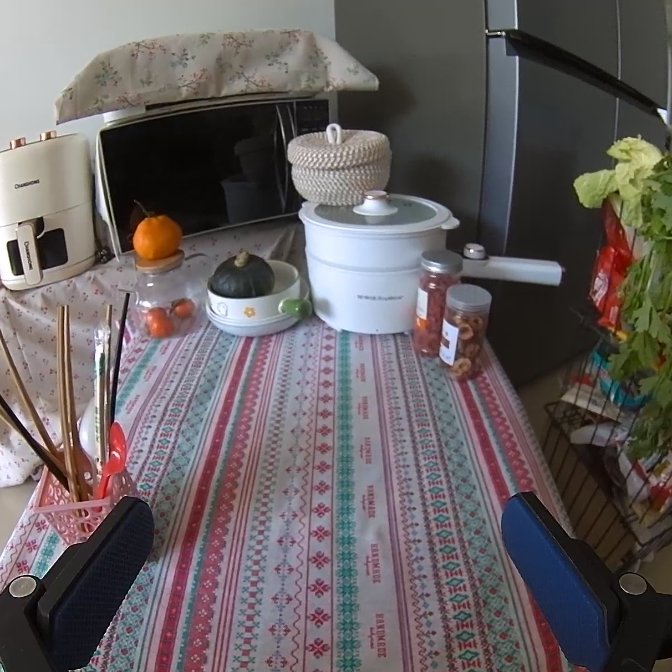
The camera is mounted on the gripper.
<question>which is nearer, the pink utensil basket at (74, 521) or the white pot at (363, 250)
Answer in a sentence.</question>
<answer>In the comparison between the pink utensil basket at (74, 521) and the white pot at (363, 250), the closer to the camera is the pink utensil basket.</answer>
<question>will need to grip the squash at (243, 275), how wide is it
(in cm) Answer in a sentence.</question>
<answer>The squash at (243, 275) measures 9.9 centimetres across.</answer>
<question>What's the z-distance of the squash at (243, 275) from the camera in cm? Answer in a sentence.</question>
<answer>The squash at (243, 275) has a depth from the camera of 61.7 centimetres.</answer>
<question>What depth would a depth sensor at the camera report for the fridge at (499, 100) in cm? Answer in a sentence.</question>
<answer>The fridge at (499, 100) lies at roughly 56.0 centimetres from the camera.</answer>
